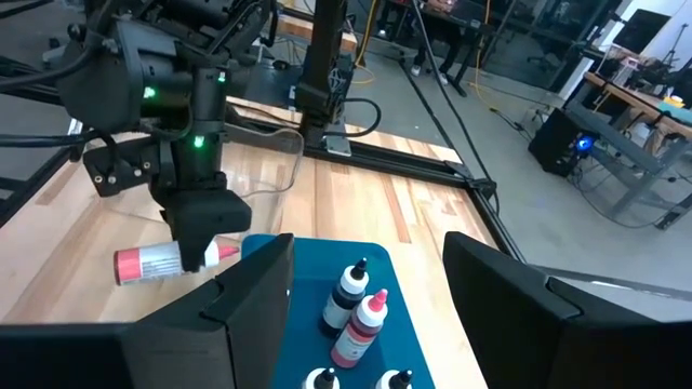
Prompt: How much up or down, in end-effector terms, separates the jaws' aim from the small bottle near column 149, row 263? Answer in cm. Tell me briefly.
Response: Offset is 12.7 centimeters down.

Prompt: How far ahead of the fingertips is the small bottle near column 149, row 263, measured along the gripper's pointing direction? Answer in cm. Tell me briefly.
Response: Roughly 19.3 centimeters.

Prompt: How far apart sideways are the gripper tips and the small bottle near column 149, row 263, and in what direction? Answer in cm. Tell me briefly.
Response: It's 19.9 centimeters left.

